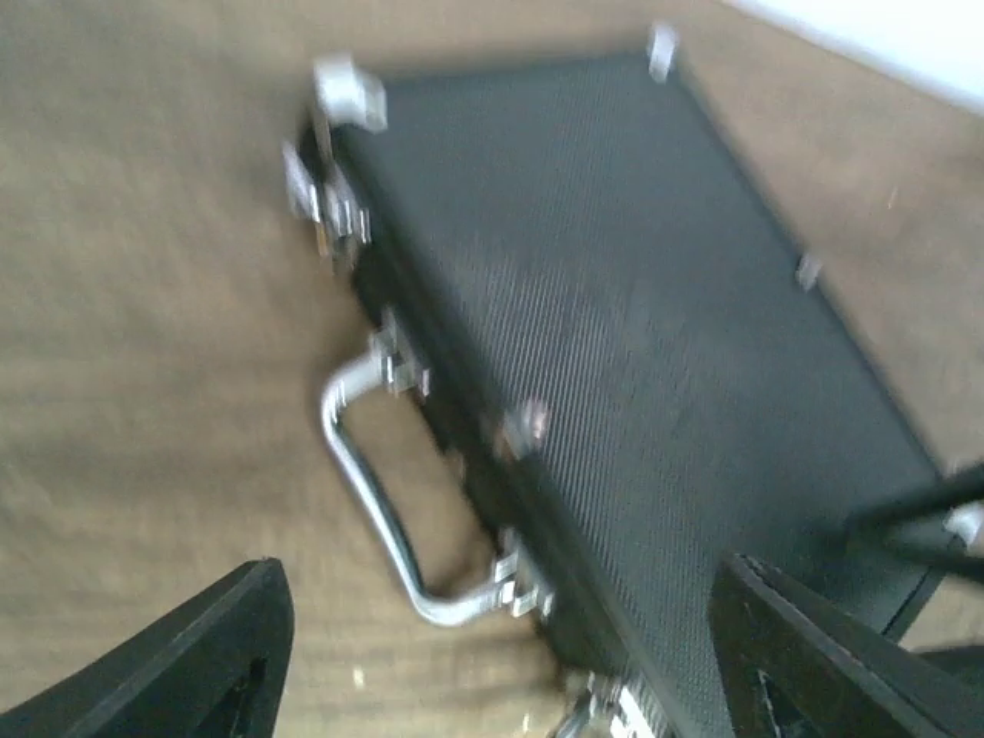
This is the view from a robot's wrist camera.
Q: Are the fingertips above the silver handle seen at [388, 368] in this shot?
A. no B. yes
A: A
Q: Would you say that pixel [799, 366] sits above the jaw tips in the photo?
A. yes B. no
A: A
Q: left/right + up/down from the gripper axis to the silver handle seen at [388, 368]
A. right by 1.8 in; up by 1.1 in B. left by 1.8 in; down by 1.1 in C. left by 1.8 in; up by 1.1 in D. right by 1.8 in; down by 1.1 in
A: B
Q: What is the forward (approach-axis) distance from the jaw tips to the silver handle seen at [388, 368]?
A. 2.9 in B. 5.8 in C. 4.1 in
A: B
